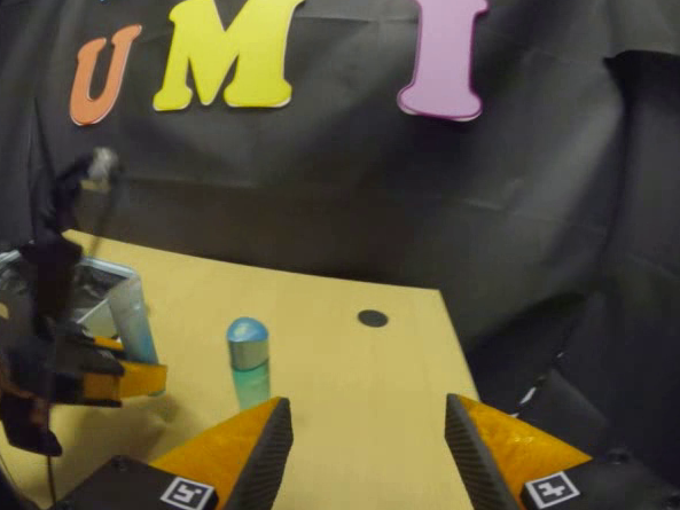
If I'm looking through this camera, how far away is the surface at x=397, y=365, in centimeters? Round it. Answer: 46 cm
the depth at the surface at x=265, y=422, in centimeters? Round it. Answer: 12 cm
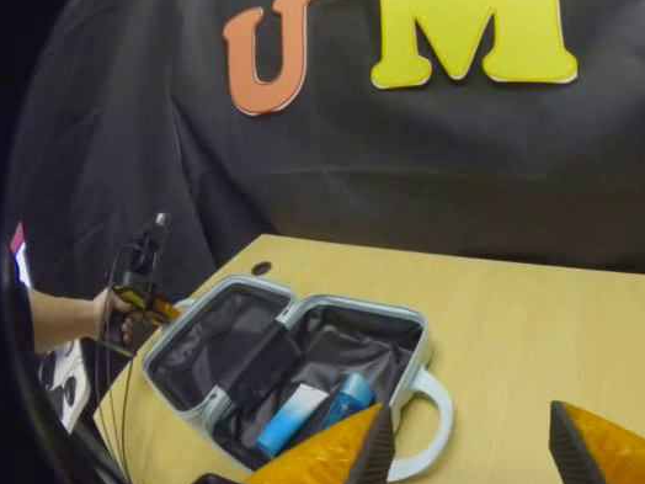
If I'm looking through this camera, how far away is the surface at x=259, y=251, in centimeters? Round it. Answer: 92 cm
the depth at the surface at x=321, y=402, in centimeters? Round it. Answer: 43 cm
